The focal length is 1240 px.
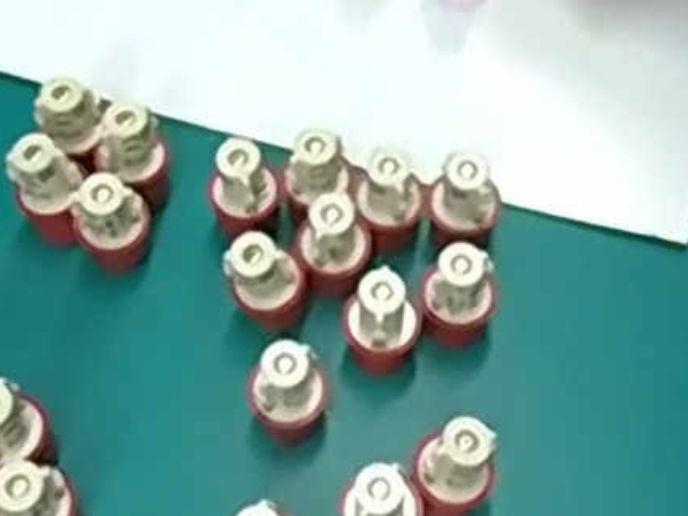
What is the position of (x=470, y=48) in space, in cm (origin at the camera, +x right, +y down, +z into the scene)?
(4.7, -7.8, 45.5)

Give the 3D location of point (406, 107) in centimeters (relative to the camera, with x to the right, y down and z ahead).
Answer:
(2.3, -5.6, 45.4)

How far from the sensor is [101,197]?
1.248 feet

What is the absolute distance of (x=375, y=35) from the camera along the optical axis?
1.502 feet

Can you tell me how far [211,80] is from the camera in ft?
1.510

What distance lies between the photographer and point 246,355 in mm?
406

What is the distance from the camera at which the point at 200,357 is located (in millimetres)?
407

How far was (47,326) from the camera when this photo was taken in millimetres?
409

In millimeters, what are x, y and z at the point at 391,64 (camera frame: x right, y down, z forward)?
(18, -72, 455)

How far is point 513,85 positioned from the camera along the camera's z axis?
1.491ft

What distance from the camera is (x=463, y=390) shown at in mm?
396

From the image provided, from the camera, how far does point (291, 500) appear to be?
1.258ft
